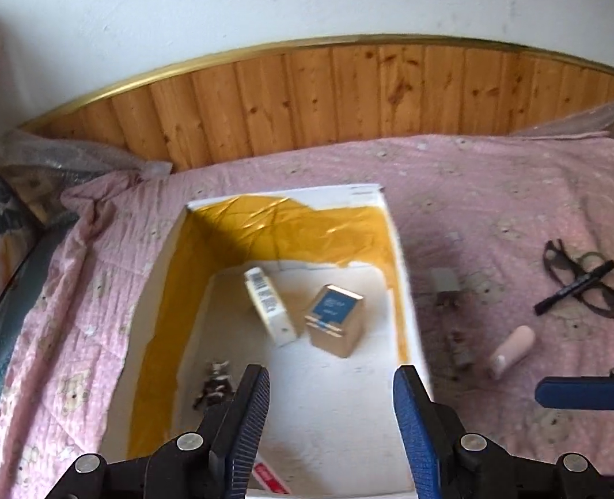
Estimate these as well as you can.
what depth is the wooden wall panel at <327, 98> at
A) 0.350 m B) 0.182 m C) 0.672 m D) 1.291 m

C)

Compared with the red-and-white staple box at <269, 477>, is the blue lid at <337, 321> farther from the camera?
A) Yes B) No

A)

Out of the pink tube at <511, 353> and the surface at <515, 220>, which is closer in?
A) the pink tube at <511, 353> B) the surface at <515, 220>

A)

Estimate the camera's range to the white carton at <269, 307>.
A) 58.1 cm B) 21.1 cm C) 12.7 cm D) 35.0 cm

D)

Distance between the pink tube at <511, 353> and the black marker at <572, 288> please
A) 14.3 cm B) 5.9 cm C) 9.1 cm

A)

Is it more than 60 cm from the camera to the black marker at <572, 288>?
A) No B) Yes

A)

